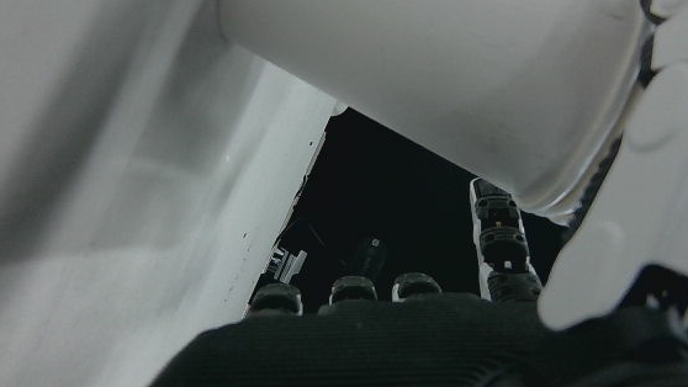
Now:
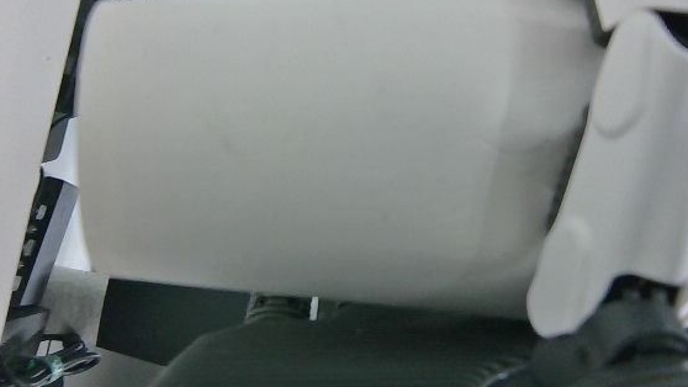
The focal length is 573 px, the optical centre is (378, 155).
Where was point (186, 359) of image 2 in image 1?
on the gripper
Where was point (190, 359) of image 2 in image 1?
on the gripper
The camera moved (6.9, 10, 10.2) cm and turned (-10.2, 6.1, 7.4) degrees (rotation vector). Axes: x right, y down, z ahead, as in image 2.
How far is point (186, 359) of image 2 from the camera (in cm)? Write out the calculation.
In image 1: it moves with the camera, so can't triangulate
Depth ≈ 8.3 cm
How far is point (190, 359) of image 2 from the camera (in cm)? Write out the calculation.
In image 1: it moves with the camera, so can't triangulate
Depth ≈ 8.3 cm
